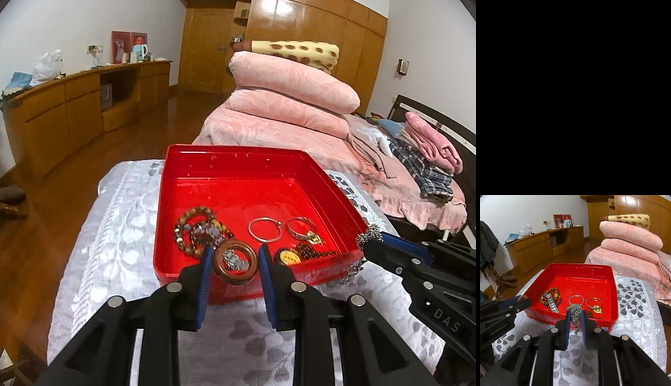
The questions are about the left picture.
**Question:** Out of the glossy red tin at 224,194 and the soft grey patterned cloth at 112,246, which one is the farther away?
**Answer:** The glossy red tin.

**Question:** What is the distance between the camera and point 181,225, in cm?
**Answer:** 24.6 cm.

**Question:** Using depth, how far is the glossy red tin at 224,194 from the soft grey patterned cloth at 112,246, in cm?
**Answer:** 19.2 cm.

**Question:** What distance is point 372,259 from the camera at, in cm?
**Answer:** 12.1 cm.

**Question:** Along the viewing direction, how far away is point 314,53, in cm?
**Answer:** 72.8 cm.

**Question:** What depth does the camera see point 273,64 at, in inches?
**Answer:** 29.3 in.

